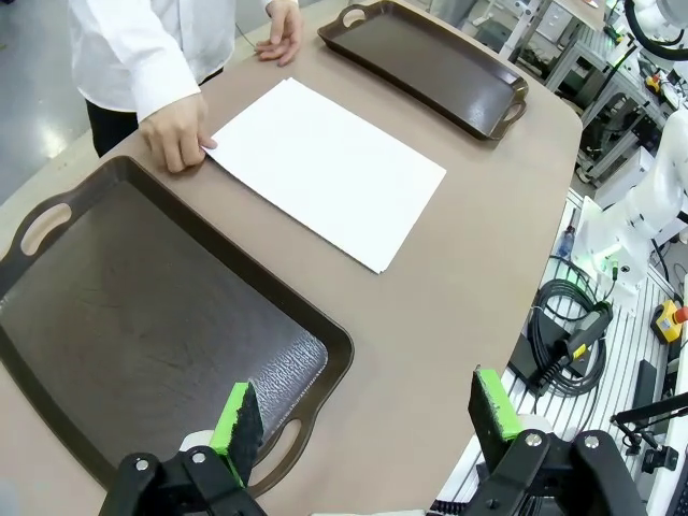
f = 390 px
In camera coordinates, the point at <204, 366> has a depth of 14.7 in.
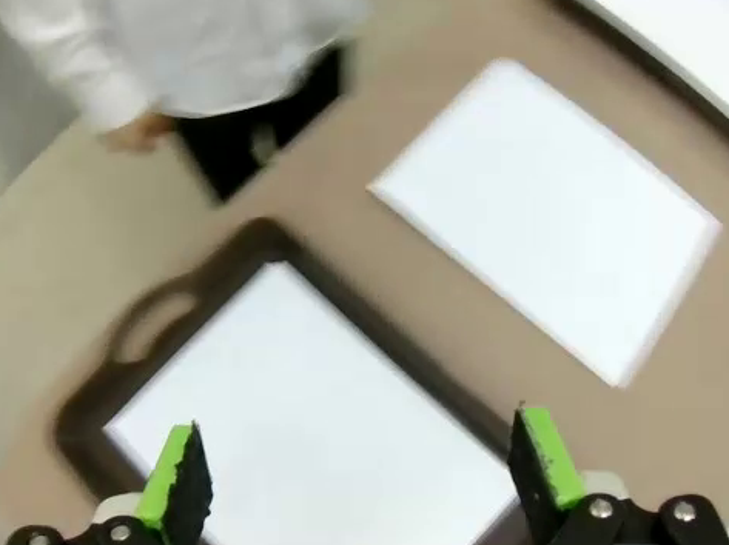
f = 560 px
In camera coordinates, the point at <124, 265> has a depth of 54.3 in.
